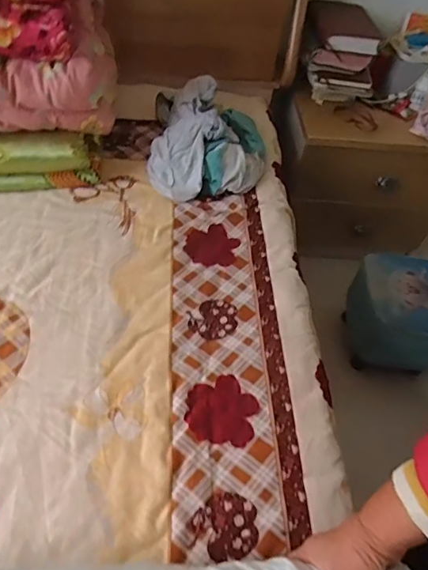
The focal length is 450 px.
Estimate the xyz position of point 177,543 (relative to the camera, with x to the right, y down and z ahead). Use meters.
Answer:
(-0.047, 0.336, 0.572)

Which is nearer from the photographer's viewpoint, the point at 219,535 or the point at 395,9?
the point at 219,535

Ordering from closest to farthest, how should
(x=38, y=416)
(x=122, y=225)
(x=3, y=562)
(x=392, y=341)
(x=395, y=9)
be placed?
(x=3, y=562) → (x=38, y=416) → (x=122, y=225) → (x=392, y=341) → (x=395, y=9)

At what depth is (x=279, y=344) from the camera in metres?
0.77

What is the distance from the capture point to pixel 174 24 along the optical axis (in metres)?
1.28

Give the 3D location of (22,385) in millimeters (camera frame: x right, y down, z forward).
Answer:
(-297, 156, 683)

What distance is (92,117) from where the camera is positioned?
0.90 metres

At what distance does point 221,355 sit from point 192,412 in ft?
0.37

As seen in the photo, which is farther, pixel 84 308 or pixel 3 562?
pixel 84 308

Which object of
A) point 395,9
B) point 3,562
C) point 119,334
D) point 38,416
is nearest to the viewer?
point 3,562

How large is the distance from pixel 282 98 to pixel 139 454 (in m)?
1.23

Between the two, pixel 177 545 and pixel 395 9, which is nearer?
pixel 177 545

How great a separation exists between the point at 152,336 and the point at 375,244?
961 mm

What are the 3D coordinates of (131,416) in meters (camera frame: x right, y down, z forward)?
(-0.125, 0.199, 0.670)

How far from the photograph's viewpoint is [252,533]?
588mm

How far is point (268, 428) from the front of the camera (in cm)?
67.8

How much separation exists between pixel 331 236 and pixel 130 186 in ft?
2.40

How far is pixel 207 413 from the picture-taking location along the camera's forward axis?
0.69m

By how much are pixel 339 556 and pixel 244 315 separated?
438mm

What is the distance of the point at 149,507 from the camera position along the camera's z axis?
592 mm

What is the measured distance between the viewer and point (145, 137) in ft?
3.66

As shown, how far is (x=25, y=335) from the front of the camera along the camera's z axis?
737 millimetres

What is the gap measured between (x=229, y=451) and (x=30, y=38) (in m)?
0.76
